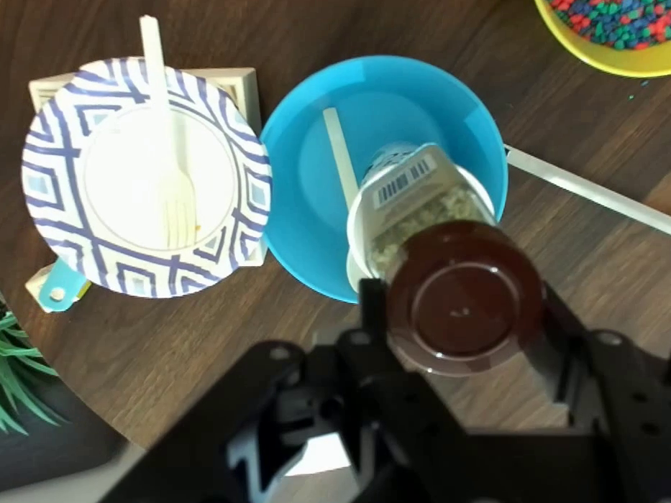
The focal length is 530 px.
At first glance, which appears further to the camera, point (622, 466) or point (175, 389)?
point (175, 389)

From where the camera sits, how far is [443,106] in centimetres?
36.9

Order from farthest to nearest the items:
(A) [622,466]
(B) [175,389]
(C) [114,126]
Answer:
(B) [175,389]
(C) [114,126]
(A) [622,466]

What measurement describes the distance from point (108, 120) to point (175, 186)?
0.193 feet

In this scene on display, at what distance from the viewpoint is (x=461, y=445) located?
0.268 ft

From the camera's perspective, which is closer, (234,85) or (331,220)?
(234,85)

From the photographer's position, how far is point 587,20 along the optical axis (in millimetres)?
339

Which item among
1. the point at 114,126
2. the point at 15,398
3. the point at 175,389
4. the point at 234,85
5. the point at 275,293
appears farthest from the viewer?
the point at 15,398

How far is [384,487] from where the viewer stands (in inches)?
3.28

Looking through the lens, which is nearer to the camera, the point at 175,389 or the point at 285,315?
the point at 285,315

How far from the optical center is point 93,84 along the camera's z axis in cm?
32.0

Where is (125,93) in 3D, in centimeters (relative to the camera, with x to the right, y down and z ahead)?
(-13.1, -9.9, 33.7)

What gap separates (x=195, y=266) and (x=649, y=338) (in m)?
0.420

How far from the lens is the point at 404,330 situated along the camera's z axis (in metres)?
0.147

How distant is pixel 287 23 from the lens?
0.378m

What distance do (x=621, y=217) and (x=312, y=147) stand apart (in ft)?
0.878

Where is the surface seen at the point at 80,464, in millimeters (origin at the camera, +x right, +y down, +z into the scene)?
(-567, 475, 1192)

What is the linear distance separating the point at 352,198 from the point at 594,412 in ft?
1.042

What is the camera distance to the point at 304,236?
0.407 m

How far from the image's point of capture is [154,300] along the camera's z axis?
1.543ft

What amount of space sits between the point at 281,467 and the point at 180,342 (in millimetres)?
396

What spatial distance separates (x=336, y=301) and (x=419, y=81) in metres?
0.207

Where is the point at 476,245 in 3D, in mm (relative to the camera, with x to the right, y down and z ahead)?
(38, -2, 139)
